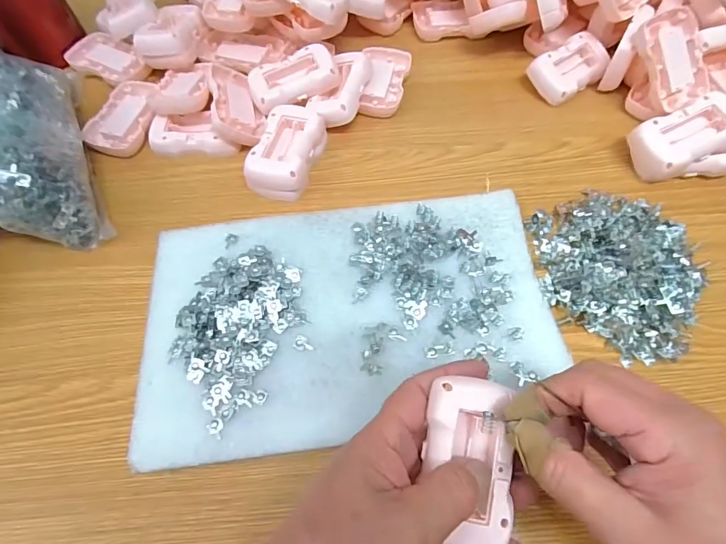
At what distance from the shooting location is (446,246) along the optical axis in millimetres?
340

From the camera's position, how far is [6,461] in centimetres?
29.2

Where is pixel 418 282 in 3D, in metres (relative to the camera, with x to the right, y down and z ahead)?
(0.043, 0.009, 0.329)

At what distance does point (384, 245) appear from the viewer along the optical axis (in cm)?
34.4

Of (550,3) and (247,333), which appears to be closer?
(247,333)

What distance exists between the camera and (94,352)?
326 mm

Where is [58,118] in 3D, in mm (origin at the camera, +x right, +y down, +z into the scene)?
(-261, -132, 362)

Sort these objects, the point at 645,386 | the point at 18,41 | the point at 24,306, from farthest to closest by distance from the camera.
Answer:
the point at 18,41, the point at 24,306, the point at 645,386

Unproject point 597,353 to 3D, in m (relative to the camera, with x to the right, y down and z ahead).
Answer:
(0.176, 0.062, 0.317)

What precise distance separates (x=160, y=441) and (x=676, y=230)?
0.426 m

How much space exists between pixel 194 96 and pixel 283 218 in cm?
15.8

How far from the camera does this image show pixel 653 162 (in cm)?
37.0

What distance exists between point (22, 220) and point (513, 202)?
395 millimetres

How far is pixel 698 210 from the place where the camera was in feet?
1.247

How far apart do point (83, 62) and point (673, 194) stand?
0.621 m

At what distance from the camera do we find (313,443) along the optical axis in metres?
0.284

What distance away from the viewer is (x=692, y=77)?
1.319 ft

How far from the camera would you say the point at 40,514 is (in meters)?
0.278

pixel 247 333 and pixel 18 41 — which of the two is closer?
pixel 247 333

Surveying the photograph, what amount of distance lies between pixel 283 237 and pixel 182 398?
144 millimetres

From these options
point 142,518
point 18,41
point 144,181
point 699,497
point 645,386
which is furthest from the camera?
point 18,41

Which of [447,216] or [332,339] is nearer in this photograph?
[332,339]

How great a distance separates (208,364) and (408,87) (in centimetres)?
33.4
